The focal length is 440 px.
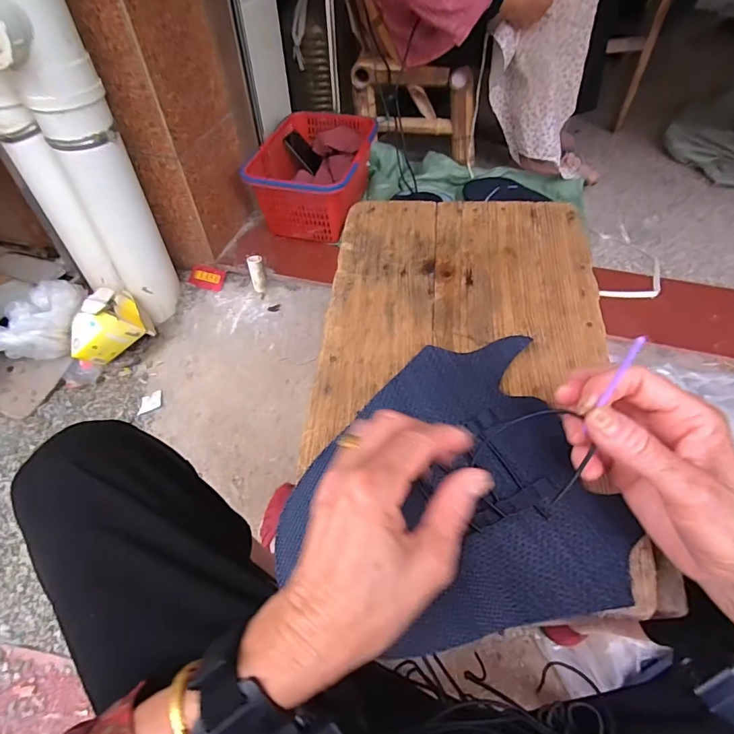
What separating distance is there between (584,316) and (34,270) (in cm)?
118.7

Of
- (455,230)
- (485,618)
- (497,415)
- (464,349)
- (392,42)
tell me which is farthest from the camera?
(392,42)

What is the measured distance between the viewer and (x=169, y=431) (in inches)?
33.57

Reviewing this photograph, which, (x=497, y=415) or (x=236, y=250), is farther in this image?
(x=236, y=250)

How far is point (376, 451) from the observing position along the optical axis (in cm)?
24.1

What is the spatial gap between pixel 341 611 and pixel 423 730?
13.1 centimetres

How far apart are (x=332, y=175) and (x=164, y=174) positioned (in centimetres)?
37.9

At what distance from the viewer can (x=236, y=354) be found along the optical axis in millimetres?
920

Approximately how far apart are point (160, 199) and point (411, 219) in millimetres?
685

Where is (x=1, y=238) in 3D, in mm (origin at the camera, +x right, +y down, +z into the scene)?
(-998, -352, 1192)

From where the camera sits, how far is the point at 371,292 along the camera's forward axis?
41.2 centimetres

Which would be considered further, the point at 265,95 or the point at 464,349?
the point at 265,95

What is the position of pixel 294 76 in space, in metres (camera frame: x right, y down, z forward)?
(-0.204, -0.817, 1.230)

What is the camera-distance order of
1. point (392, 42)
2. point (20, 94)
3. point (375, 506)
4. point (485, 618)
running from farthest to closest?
point (392, 42), point (20, 94), point (485, 618), point (375, 506)

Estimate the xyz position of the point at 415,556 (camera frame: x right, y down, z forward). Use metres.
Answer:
(0.025, 0.095, 0.220)

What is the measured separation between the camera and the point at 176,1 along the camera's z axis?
0.756m

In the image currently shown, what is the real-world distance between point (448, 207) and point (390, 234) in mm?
71

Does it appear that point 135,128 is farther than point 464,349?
Yes

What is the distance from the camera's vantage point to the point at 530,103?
0.987 meters

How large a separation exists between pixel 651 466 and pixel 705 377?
73.6 centimetres

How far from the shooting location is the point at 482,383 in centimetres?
35.1

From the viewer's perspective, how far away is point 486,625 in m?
0.255

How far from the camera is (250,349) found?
36.29 inches
